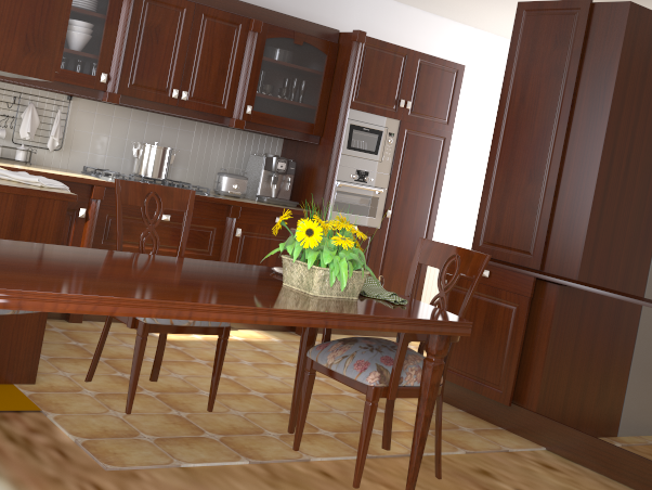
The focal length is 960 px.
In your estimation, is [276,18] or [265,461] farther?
[276,18]

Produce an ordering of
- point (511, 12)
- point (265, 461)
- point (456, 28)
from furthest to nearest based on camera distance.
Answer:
1. point (456, 28)
2. point (511, 12)
3. point (265, 461)

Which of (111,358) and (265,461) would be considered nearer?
(265,461)

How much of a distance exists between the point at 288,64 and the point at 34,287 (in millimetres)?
4290

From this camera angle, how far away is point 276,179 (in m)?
6.28

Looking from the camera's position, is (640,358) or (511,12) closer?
(640,358)

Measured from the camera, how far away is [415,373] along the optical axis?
2982 millimetres

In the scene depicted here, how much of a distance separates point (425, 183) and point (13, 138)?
282 centimetres

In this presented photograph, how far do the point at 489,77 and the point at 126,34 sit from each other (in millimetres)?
3458

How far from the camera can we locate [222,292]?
2475 millimetres

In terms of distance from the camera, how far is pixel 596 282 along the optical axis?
4.79 m

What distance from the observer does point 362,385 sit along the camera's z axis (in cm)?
292

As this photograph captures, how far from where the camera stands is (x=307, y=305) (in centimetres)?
252

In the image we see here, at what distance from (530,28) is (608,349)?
1.73 meters

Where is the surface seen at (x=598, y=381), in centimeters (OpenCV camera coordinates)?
(139, 69, 493)

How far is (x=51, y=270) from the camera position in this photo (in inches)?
91.1

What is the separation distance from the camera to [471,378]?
4.96 meters

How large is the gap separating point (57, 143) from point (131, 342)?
1.37 m

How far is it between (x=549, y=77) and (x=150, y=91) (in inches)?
90.8

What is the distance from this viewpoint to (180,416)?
3997mm

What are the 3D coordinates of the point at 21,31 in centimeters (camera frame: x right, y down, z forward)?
(-121, -85, 379)

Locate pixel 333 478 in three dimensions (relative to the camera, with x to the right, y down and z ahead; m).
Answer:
(0.03, 0.86, 3.61)

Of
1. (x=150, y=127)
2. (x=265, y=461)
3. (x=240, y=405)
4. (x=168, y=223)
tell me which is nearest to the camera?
(x=265, y=461)
